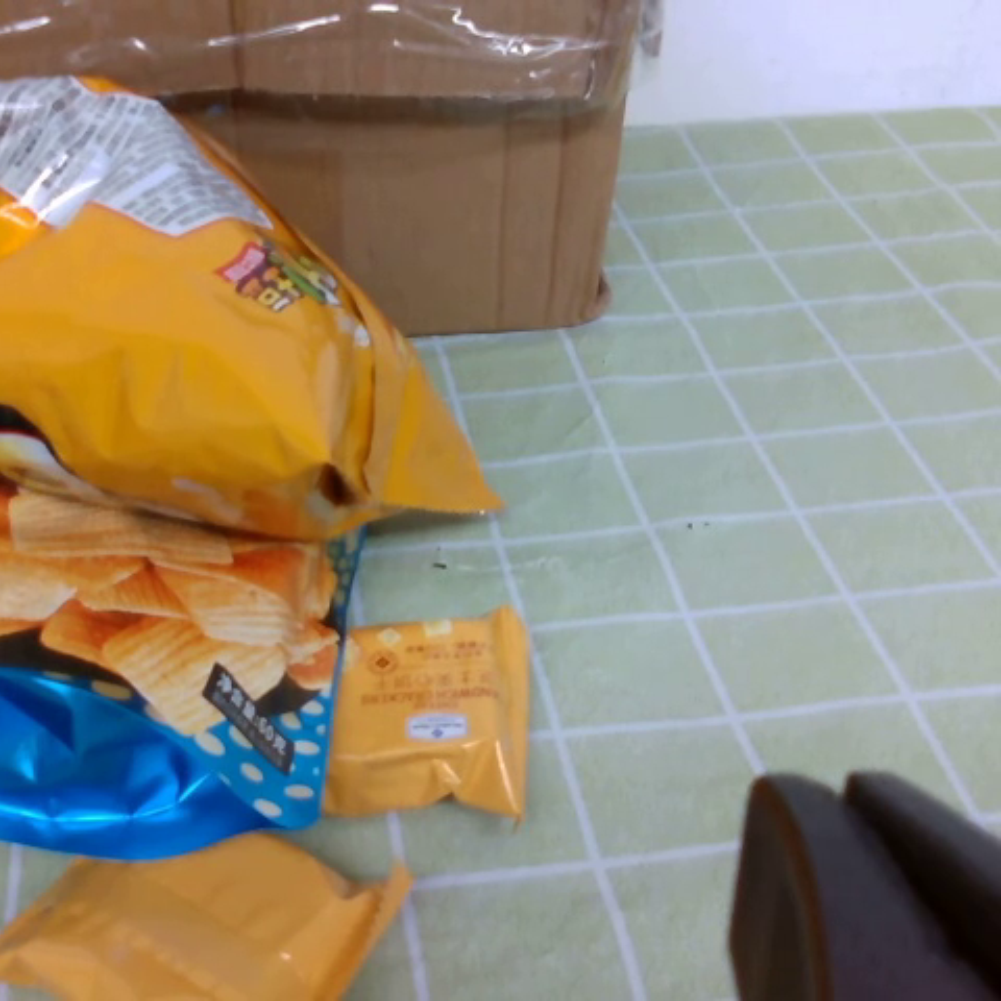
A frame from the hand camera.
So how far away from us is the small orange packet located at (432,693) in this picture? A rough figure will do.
32 cm
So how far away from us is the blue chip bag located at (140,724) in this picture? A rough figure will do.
27 cm
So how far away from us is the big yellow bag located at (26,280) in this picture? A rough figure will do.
27 cm
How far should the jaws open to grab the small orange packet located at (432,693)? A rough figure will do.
5 cm
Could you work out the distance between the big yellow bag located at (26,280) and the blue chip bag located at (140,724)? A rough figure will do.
10 cm
